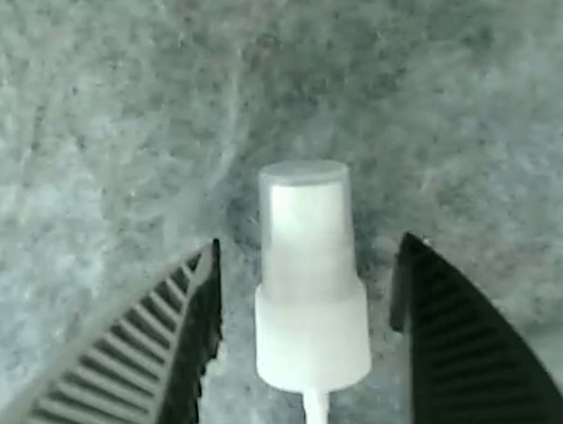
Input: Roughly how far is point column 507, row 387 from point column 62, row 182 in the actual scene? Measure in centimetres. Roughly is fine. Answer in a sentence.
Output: In the real scene, point column 507, row 387 and point column 62, row 182 are separated by 9 cm, point to point.
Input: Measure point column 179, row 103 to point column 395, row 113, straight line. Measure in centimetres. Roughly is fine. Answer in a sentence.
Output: The distance separating point column 179, row 103 and point column 395, row 113 is roughly 4 cm.
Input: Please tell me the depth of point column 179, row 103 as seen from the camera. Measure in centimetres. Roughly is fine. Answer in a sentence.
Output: In camera coordinates, point column 179, row 103 has a depth of 13 cm.
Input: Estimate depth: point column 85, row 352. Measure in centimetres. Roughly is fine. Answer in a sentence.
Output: From the viewpoint of this photo, point column 85, row 352 is 10 cm away.
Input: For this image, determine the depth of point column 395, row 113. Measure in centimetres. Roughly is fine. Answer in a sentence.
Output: Point column 395, row 113 sits 13 cm from the camera.
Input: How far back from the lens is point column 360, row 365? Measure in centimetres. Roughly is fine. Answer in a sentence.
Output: The photo places point column 360, row 365 at a depth of 13 cm.
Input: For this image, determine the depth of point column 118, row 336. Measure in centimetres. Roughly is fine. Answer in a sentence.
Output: Point column 118, row 336 is at a depth of 11 cm.
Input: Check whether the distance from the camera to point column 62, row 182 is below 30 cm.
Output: Yes
